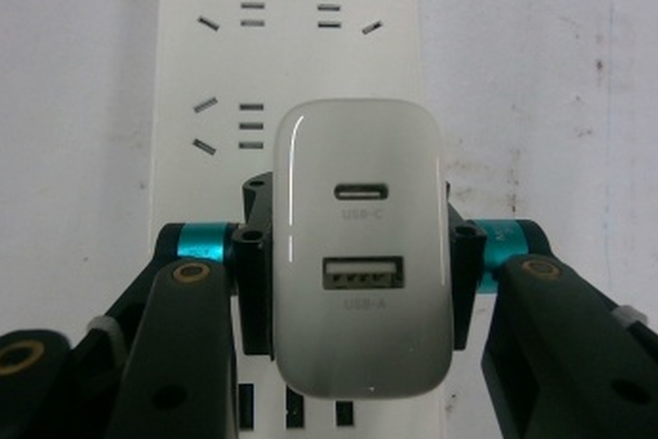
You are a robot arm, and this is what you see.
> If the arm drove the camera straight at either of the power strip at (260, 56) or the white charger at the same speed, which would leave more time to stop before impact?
The power strip
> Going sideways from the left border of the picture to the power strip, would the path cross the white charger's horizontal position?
No
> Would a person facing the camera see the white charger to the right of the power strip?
No
